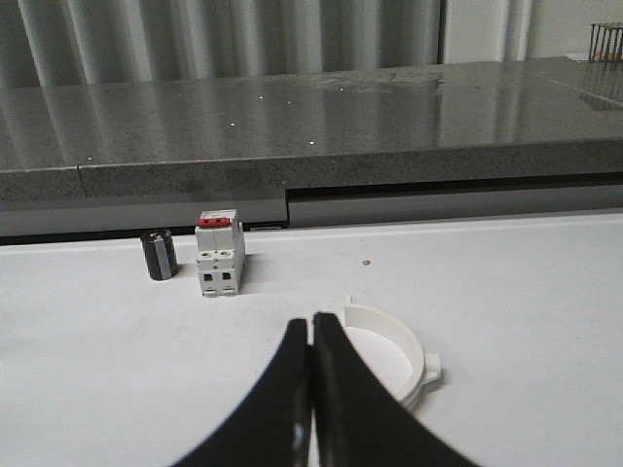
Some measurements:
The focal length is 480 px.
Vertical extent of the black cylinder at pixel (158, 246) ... 0.05 meters.
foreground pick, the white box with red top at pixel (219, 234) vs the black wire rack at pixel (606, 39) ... The white box with red top.
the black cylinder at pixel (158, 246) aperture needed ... 0.03 meters.
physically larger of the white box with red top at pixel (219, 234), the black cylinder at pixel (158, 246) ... The white box with red top.
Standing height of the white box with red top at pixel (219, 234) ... 0.07 meters.
